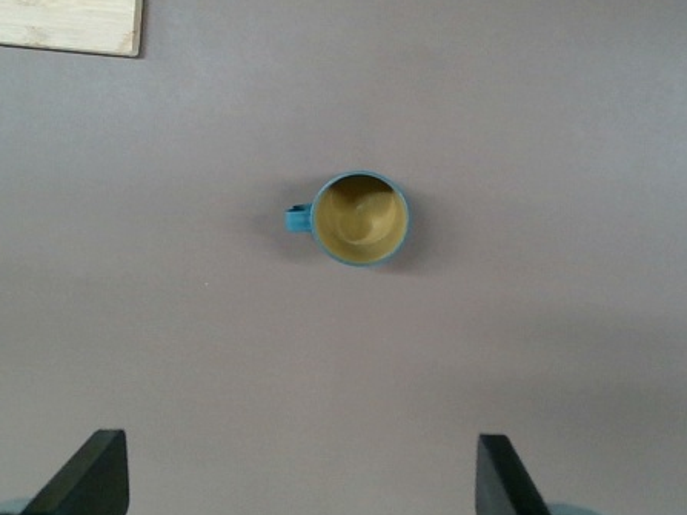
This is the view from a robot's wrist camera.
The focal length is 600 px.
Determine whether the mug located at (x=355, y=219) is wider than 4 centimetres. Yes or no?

yes

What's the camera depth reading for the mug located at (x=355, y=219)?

about 60.2 centimetres

